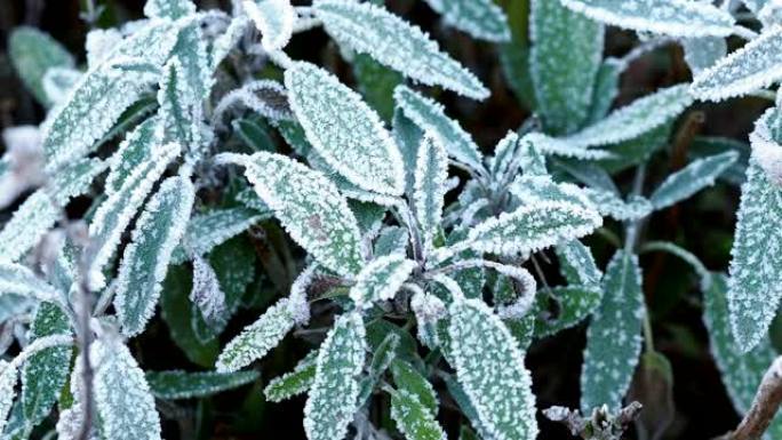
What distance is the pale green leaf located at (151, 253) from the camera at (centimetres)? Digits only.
53.0

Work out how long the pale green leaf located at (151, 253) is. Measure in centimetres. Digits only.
5.0

